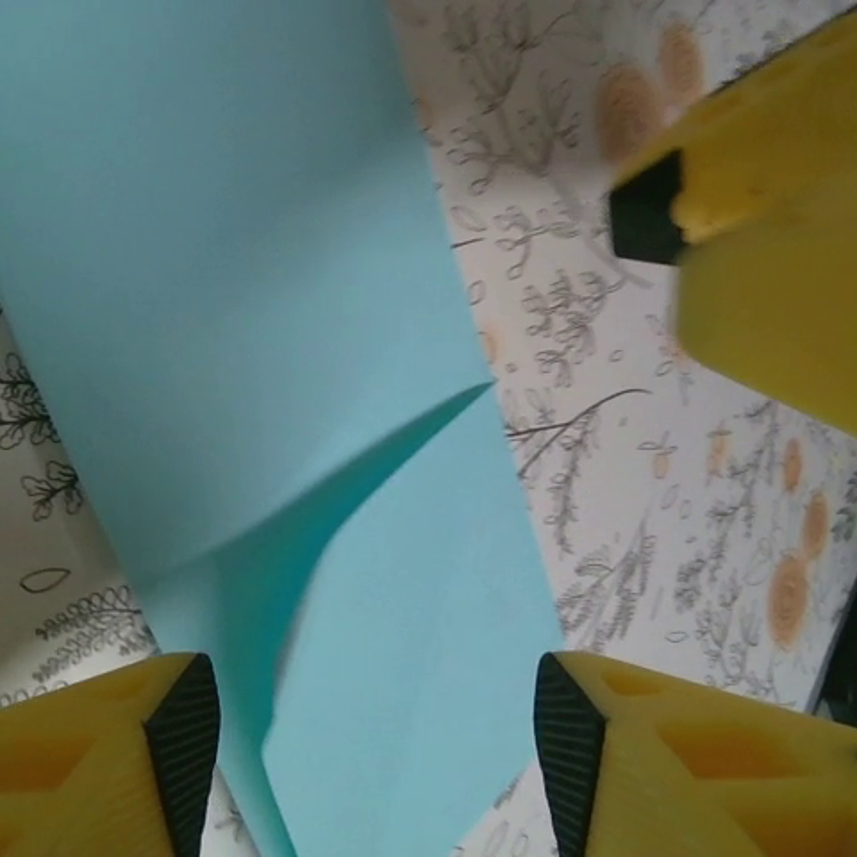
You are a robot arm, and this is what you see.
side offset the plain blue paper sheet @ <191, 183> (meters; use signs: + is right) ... -0.032
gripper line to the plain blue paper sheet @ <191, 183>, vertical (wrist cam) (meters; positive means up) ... +0.058
